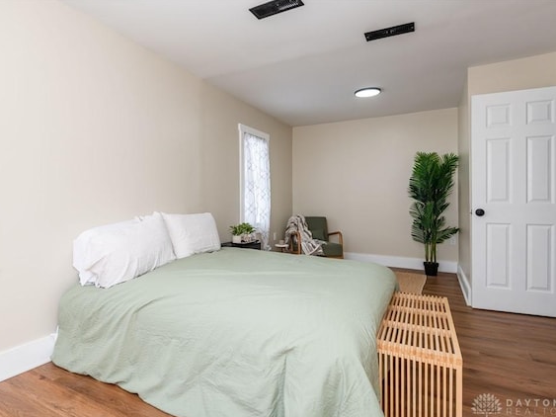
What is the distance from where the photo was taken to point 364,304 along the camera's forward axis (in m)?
1.54

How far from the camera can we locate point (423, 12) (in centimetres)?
227

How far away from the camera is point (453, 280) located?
4.16 meters

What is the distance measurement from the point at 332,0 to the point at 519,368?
105 inches

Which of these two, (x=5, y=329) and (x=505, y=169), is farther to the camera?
(x=505, y=169)

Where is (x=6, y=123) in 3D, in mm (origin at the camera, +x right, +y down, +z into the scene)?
(-1609, -506, 1763)

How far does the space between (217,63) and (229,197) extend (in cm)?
150

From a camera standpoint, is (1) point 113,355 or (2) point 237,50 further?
(2) point 237,50

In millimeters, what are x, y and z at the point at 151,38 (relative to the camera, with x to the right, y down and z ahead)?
(-1049, -1410, 2516)

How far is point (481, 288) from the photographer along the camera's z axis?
3.09 m

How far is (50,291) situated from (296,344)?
1755 mm

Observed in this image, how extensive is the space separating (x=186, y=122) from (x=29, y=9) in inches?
57.3

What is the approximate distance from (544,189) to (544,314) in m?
1.13

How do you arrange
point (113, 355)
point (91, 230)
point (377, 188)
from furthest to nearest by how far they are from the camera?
point (377, 188), point (91, 230), point (113, 355)

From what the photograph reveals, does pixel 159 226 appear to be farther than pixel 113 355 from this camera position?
Yes

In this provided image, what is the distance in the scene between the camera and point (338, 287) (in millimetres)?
1762

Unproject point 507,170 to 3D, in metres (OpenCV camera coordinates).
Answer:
(2.16, -0.36, 3.01)

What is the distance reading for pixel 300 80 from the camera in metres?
3.47

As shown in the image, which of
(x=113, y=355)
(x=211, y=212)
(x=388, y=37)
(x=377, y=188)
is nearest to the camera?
(x=113, y=355)

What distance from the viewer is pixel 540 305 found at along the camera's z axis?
291 centimetres

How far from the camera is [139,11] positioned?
2.17 meters

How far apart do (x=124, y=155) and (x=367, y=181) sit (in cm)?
383

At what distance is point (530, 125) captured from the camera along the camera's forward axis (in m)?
2.91
